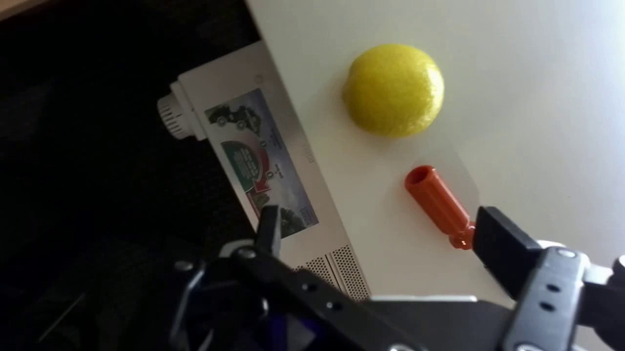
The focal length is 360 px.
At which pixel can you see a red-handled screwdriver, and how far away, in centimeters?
(437, 206), 29.6 centimeters

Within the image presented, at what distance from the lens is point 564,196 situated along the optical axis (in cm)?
33.0

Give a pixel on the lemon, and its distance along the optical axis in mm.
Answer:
(396, 90), 252 mm

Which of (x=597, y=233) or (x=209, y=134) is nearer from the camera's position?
(x=597, y=233)

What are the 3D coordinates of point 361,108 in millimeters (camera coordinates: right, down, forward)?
(36, -51, 265)

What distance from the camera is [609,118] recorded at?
31.1 cm

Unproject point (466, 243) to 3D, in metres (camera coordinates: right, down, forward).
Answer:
(0.134, 0.058, 0.313)

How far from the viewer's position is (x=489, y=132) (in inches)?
12.11

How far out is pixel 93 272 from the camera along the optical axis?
1.143m

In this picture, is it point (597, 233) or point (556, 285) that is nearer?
point (556, 285)

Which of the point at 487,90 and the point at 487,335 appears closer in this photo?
the point at 487,335

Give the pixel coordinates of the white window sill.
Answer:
[527,146]

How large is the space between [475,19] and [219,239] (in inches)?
40.76

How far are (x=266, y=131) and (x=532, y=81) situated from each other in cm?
29.3

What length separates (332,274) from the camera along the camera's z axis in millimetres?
538

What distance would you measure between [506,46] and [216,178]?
93.7cm

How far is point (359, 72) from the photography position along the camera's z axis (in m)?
0.261

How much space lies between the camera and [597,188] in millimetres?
330

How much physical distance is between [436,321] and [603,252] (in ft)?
1.200

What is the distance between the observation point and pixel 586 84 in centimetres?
30.1
